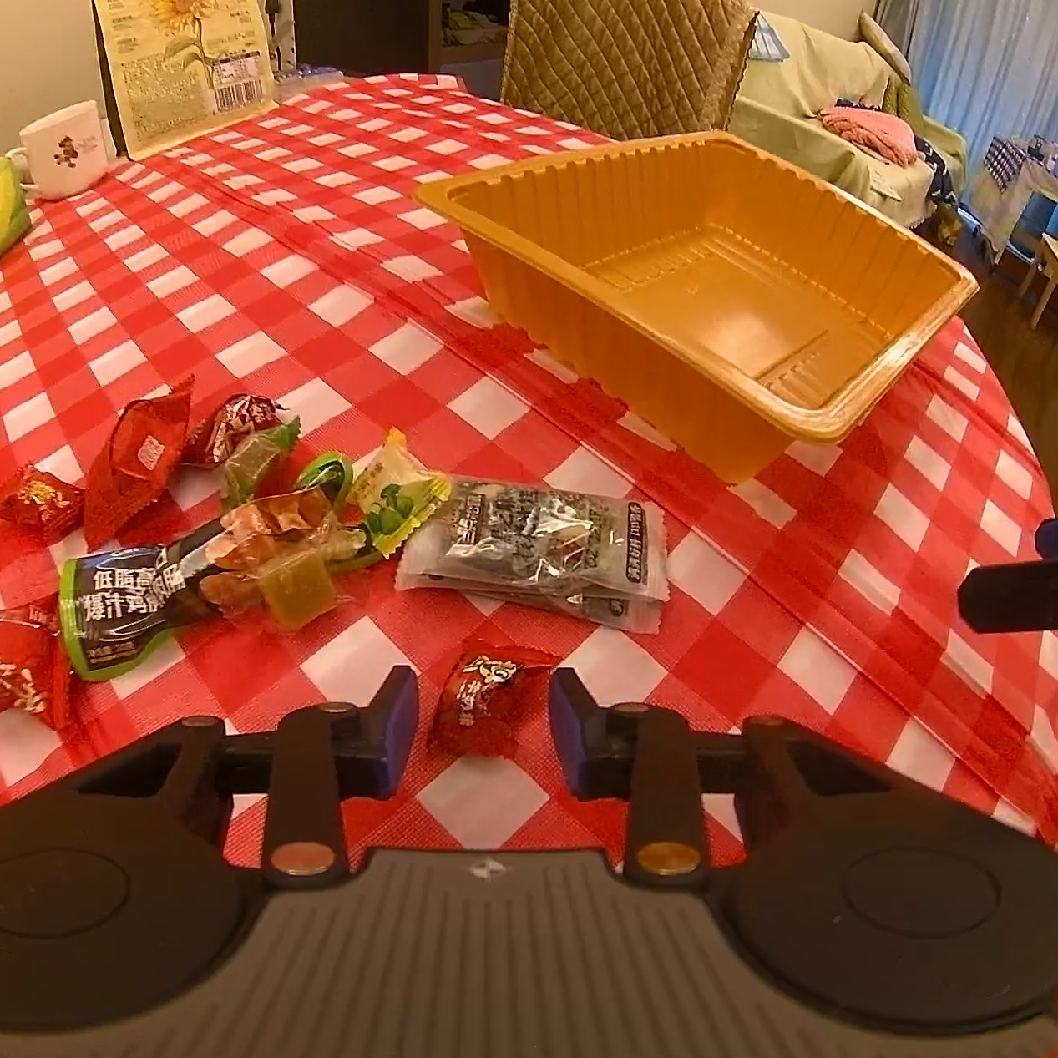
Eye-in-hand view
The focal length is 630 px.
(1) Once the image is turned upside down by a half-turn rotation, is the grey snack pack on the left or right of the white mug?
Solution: left
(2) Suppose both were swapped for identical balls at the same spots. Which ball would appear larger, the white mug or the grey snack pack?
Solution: the grey snack pack
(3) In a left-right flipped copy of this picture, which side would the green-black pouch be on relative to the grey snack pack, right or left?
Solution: right
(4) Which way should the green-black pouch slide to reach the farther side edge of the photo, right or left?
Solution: right
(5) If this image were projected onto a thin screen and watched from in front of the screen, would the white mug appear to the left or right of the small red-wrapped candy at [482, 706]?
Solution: left
